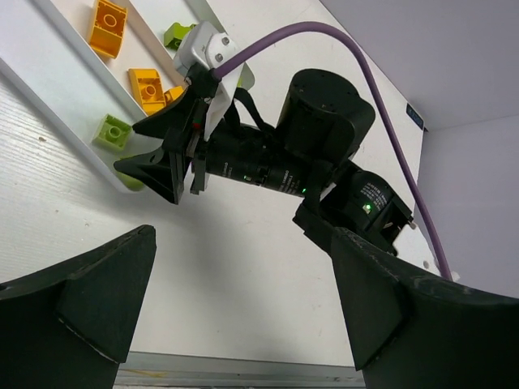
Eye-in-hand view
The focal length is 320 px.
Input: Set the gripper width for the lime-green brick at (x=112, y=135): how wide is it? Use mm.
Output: 34 mm.
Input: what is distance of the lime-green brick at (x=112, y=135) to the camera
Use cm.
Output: 36.7 cm.
